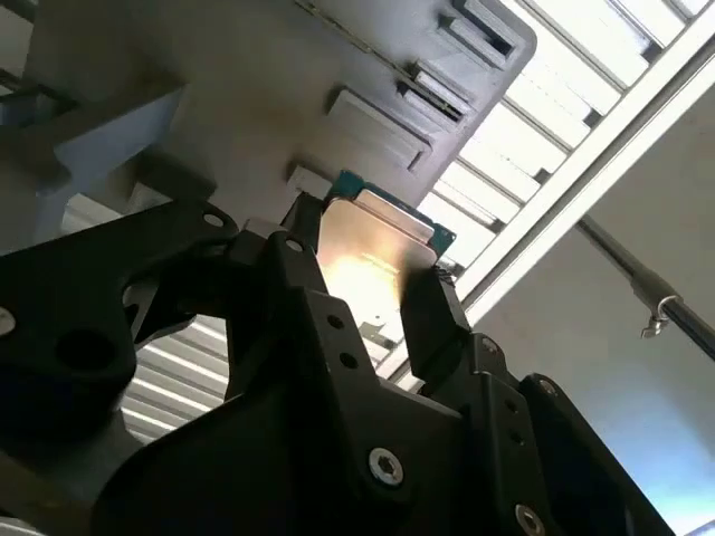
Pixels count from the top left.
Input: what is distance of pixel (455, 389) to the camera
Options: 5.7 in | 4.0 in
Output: 4.0 in
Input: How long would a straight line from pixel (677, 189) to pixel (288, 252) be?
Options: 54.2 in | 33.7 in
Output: 54.2 in
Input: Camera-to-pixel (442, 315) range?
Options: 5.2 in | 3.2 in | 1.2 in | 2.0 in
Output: 5.2 in
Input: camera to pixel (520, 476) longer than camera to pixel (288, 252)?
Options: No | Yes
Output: No
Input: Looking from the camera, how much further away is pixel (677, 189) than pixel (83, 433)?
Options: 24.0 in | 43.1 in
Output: 43.1 in
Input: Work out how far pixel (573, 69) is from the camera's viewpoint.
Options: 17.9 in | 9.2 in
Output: 9.2 in
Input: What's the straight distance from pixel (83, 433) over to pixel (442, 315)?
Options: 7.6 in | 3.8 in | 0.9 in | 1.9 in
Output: 3.8 in
